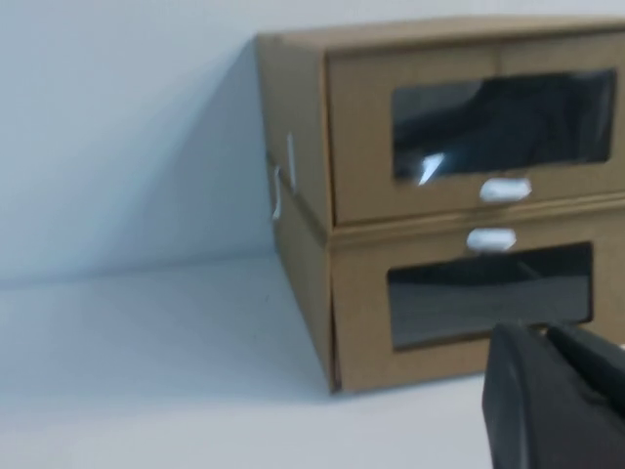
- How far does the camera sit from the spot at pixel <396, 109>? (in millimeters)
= 430
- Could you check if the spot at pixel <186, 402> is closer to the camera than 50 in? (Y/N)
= Y
